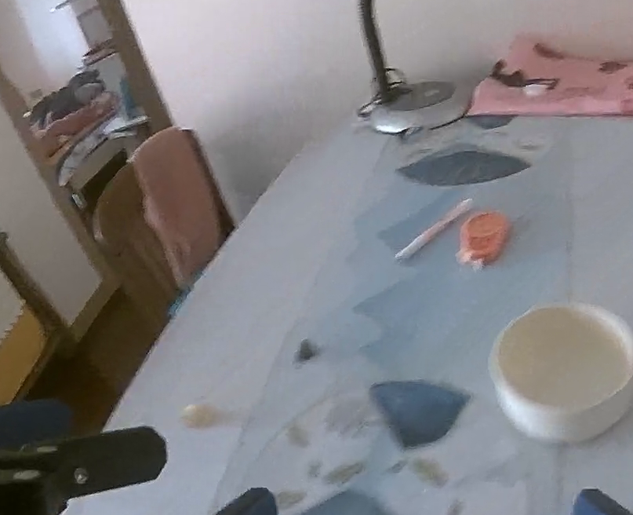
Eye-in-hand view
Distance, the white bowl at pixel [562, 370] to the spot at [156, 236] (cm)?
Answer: The actual distance between the white bowl at pixel [562, 370] and the spot at [156, 236] is close to 103.3 cm.
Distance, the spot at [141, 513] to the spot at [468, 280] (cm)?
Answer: The actual distance between the spot at [141, 513] and the spot at [468, 280] is close to 41.3 cm.
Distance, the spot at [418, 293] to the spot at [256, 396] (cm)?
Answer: The actual distance between the spot at [418, 293] and the spot at [256, 396] is close to 20.4 cm.
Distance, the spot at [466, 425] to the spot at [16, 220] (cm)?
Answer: The actual distance between the spot at [466, 425] and the spot at [16, 220] is close to 212.0 cm.
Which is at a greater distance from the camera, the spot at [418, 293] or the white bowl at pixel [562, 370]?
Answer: Between the spot at [418, 293] and the white bowl at pixel [562, 370], the object deeper in the scene is the spot at [418, 293].
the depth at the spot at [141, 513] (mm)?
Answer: The spot at [141, 513] sits 506 mm from the camera.
